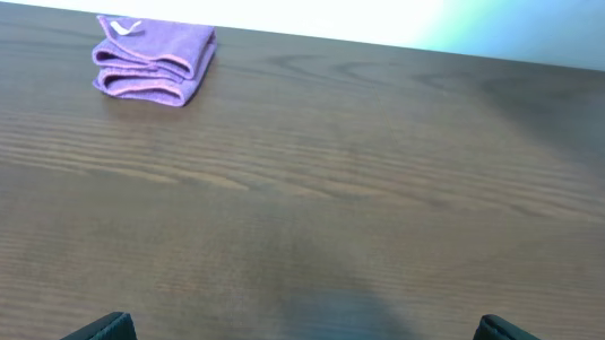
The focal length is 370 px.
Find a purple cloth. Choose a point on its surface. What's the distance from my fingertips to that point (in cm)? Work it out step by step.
Where the fingertips would meet: at (297, 333), depth ≈ 9.5 cm
Purple cloth: at (158, 59), depth ≈ 37.8 cm
Forward = object depth - fingertip depth = 37.8 - 9.5 = 28.3 cm
Right of the fingertips ≈ -14.7 cm
Down from the fingertips ≈ -18.4 cm
Distance = √(forward² + right² + down²) = √(28.3² + (-14.7)² + (-18.4)²) = 36.8 cm
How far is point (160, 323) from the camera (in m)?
0.229
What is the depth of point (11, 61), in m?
0.432
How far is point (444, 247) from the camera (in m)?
0.295
